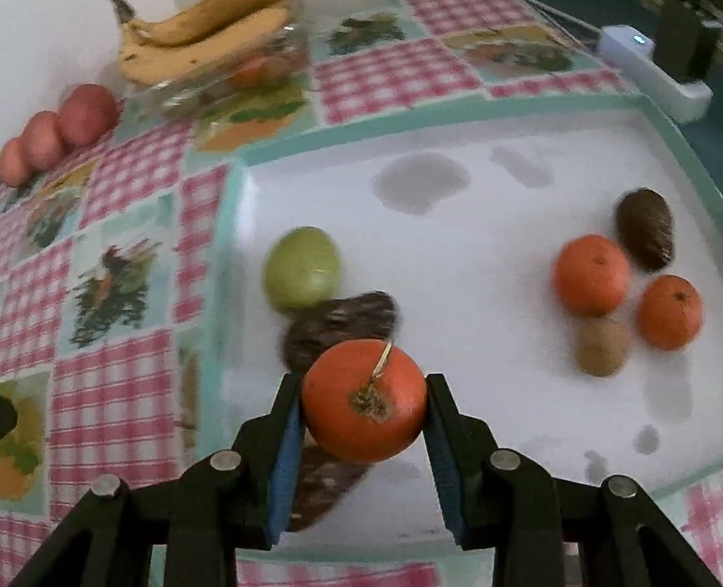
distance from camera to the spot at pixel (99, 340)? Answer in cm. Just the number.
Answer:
24.4
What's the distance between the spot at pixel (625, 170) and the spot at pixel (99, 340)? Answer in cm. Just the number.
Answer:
38.4
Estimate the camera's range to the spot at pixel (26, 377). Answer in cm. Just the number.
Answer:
24.4
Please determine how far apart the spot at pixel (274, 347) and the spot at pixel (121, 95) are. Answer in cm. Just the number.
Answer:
47.6
